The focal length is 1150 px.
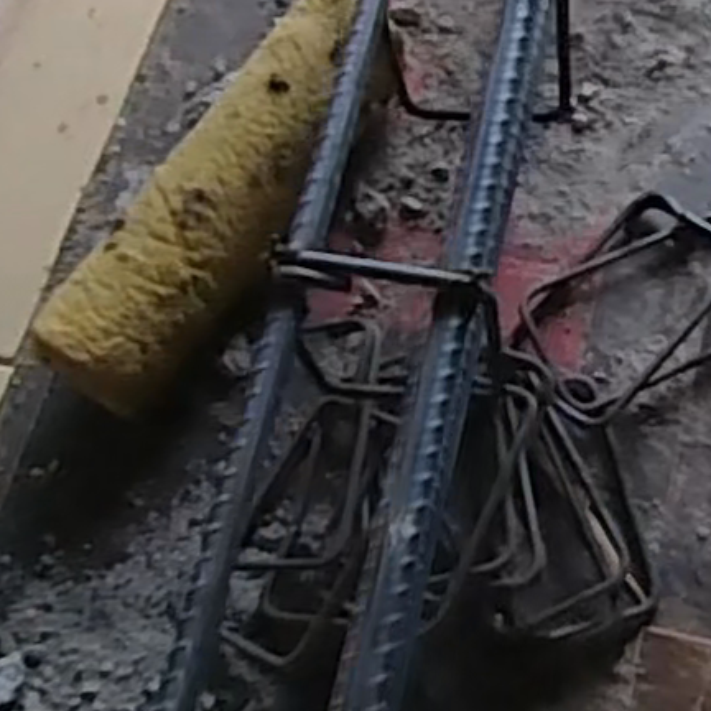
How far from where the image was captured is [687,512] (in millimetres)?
514

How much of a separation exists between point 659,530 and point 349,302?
0.186 metres

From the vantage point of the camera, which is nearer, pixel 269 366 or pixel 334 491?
pixel 269 366

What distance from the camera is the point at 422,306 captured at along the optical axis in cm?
57.6

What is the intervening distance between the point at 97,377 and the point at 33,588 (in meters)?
0.105

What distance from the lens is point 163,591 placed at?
1.795 ft

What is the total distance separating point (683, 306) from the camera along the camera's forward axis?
553mm

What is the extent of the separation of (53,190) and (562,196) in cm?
26.5

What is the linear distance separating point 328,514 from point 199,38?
28.4 centimetres

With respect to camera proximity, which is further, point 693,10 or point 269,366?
point 693,10

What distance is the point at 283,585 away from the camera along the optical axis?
53.0 cm

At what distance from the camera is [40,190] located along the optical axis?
2.095ft

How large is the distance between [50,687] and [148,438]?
0.119 m

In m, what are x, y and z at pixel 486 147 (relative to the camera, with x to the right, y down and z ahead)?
(0.039, -0.062, 0.342)

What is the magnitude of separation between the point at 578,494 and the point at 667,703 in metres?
0.101

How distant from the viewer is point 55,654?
0.544 meters

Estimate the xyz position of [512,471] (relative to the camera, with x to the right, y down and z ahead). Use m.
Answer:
(0.068, 0.050, 0.492)

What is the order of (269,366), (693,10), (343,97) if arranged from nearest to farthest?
(269,366) → (343,97) → (693,10)

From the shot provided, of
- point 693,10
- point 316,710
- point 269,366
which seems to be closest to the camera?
point 269,366

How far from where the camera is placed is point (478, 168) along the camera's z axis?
0.340 metres

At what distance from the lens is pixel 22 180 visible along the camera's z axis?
25.29 inches

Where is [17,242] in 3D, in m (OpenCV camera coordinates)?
(-0.169, -0.057, 0.628)
